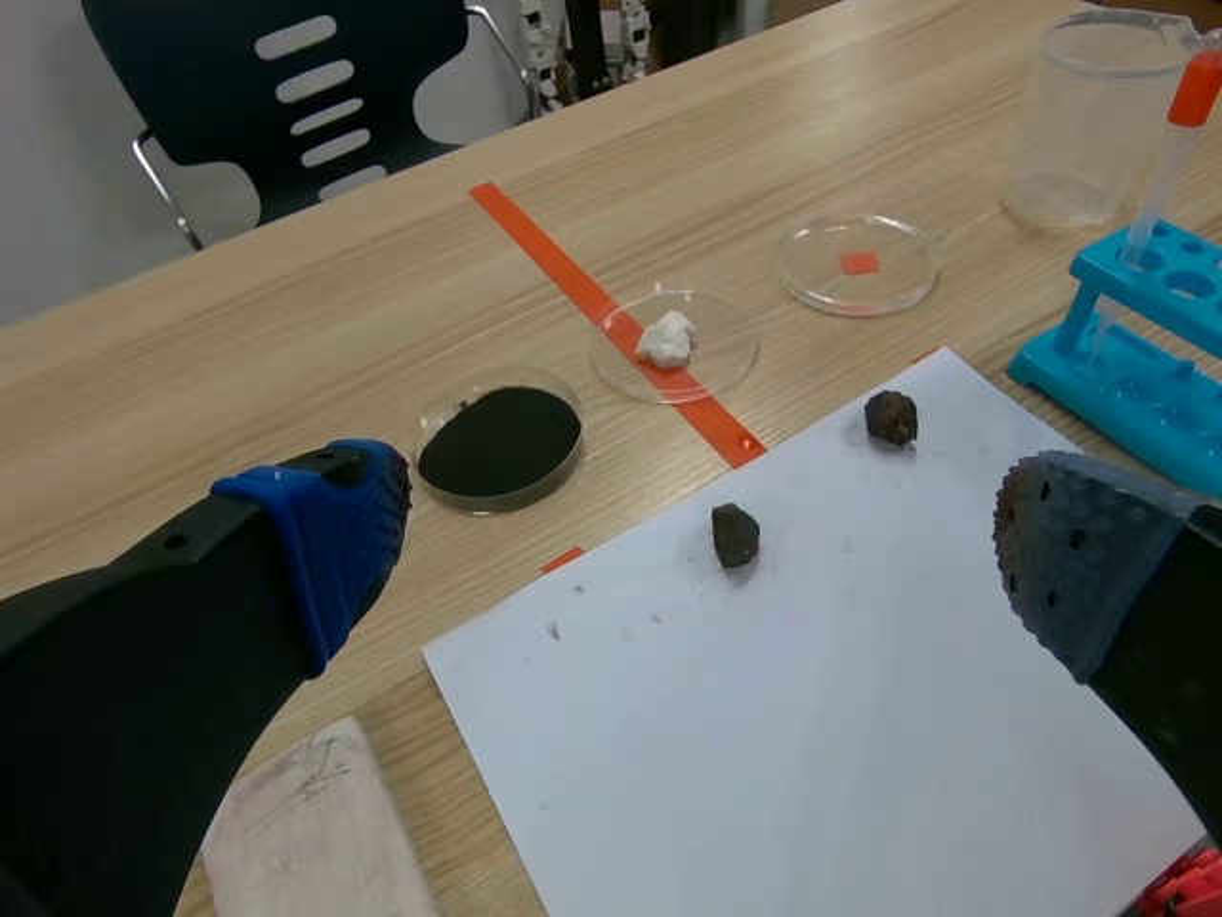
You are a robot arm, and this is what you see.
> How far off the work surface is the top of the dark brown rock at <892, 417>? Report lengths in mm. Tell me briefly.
It reaches 21 mm.
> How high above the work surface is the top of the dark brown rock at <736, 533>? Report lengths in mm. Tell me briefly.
Its top is 19 mm up.
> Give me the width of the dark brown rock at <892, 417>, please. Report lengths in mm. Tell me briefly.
roughly 23 mm
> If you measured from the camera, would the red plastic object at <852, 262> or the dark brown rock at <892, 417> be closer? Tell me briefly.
The dark brown rock is closest.
